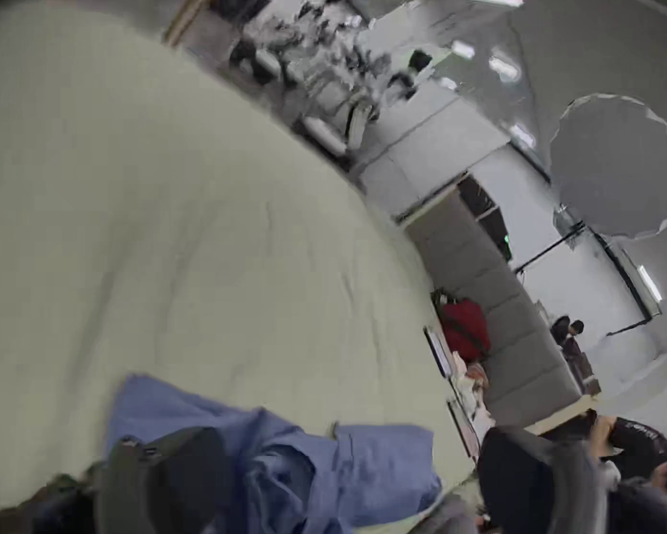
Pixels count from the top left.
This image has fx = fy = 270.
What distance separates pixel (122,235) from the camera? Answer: Close to 0.240 m.
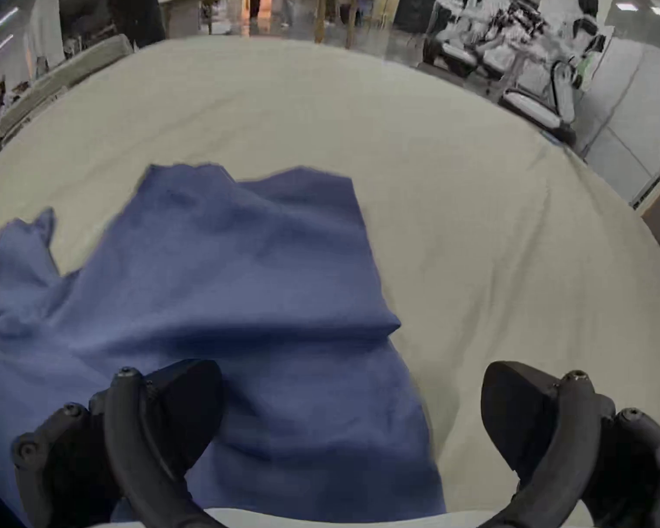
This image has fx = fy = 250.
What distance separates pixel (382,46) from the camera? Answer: Close to 2.743 m.
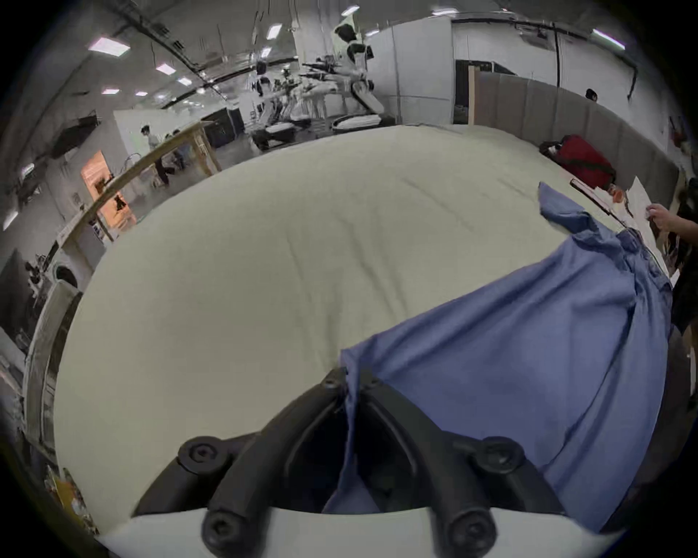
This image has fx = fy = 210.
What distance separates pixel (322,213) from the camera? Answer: Close to 0.269 m.
